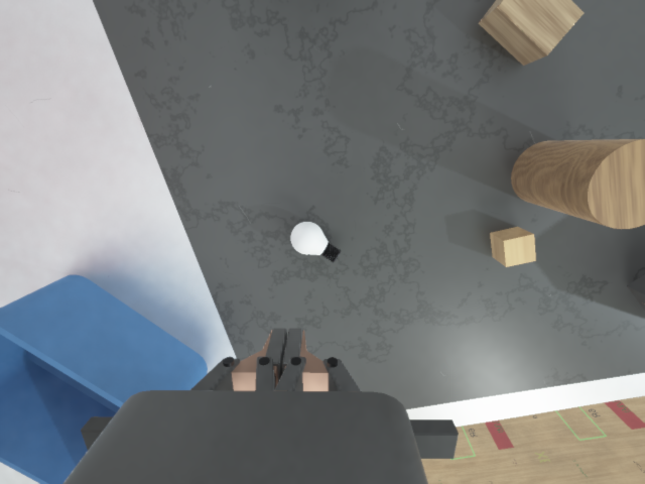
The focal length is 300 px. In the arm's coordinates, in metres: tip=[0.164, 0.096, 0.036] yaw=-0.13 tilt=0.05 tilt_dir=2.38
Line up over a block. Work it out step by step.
Block: pixel (530, 25)
Going straight down, the gripper lands at: (307, 265)
Gap right in the image ~ 0.131 m
Gap up in the image ~ 0.156 m
Image right, in the arm's axes = (cos(yaw), sin(yaw)) = (cos(-0.13), sin(-0.13)) = (0.992, -0.130)
Image up, in the arm's axes = (-sin(yaw), cos(yaw)) = (0.130, 0.992)
Move = gap right * image right + gap up * image up = 0.131 * (0.992, -0.130) + 0.156 * (0.130, 0.992) = (0.150, 0.138) m
Target = tip + move = (0.164, 0.096) + (0.150, 0.138) = (0.314, 0.234) m
Length of the move = sqrt(0.150**2 + 0.138**2) = 0.204 m
Lined up before moving (within 0.02 m)? 0.204 >= 0.02, so no
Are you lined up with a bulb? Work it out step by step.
Bulb: pixel (312, 241)
Going straight down, the gripper lands at: (307, 265)
Gap right in the image ~ 0.006 m
Gap up in the image ~ 0.028 m
Image right, in the arm's axes = (cos(yaw), sin(yaw)) = (cos(-0.13), sin(-0.13)) = (0.992, -0.130)
Image up, in the arm's axes = (-sin(yaw), cos(yaw)) = (0.130, 0.992)
Move = gap right * image right + gap up * image up = 0.006 * (0.992, -0.130) + 0.028 * (0.130, 0.992) = (0.010, 0.027) m
Target = tip + move = (0.164, 0.096) + (0.010, 0.027) = (0.174, 0.123) m
Length of the move = sqrt(0.010**2 + 0.027**2) = 0.029 m
Lined up (within 0.02 m)? 0.029 >= 0.02, so no
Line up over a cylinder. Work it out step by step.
Cylinder: pixel (586, 179)
Going straight down, the gripper lands at: (307, 265)
Gap right in the image ~ 0.148 m
Gap up in the image ~ 0.077 m
Image right, in the arm's axes = (cos(yaw), sin(yaw)) = (cos(-0.13), sin(-0.13)) = (0.992, -0.130)
Image up, in the arm's axes = (-sin(yaw), cos(yaw)) = (0.130, 0.992)
Move = gap right * image right + gap up * image up = 0.148 * (0.992, -0.130) + 0.077 * (0.130, 0.992) = (0.157, 0.057) m
Target = tip + move = (0.164, 0.096) + (0.157, 0.057) = (0.321, 0.153) m
Length of the move = sqrt(0.157**2 + 0.057**2) = 0.167 m
Lined up before moving (within 0.02 m)? 0.167 >= 0.02, so no
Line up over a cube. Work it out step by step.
Cube: pixel (513, 246)
Going straight down, the gripper lands at: (307, 265)
Gap right in the image ~ 0.147 m
Gap up in the image ~ 0.025 m
Image right, in the arm's axes = (cos(yaw), sin(yaw)) = (cos(-0.13), sin(-0.13)) = (0.992, -0.130)
Image up, in the arm's axes = (-sin(yaw), cos(yaw)) = (0.130, 0.992)
Move = gap right * image right + gap up * image up = 0.147 * (0.992, -0.130) + 0.025 * (0.130, 0.992) = (0.149, 0.006) m
Target = tip + move = (0.164, 0.096) + (0.149, 0.006) = (0.313, 0.102) m
Length of the move = sqrt(0.149**2 + 0.006**2) = 0.149 m
Lined up before moving (within 0.02 m)? 0.149 >= 0.02, so no
